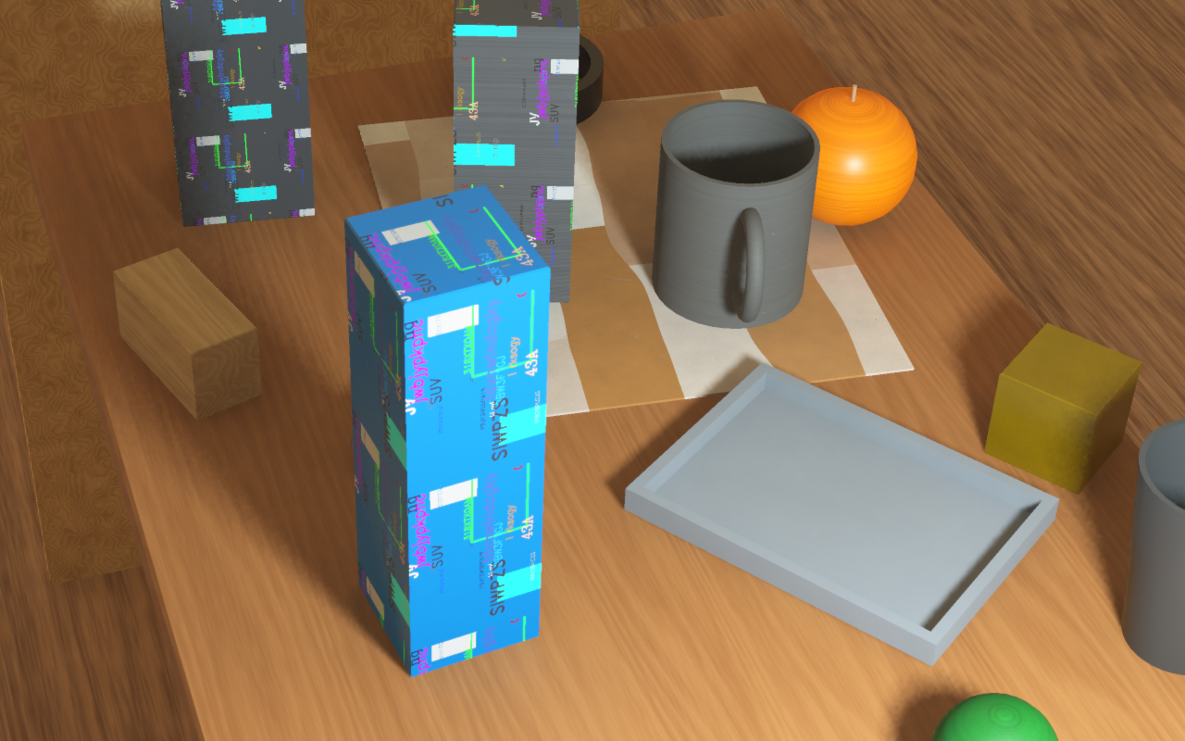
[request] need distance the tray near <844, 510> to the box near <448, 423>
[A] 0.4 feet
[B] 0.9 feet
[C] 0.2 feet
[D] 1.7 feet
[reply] [B] 0.9 feet
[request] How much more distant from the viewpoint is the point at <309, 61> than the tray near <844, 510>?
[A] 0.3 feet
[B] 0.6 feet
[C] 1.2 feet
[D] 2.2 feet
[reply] [D] 2.2 feet
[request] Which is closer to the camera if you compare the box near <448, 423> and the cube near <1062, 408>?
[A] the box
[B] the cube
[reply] [A] the box
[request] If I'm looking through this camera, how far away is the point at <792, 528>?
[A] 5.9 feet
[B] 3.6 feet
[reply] [B] 3.6 feet
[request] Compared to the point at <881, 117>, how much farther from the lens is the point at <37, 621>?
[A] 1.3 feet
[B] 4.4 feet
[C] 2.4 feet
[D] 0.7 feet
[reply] [C] 2.4 feet
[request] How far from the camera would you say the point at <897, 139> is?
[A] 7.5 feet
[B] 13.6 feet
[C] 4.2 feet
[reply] [C] 4.2 feet
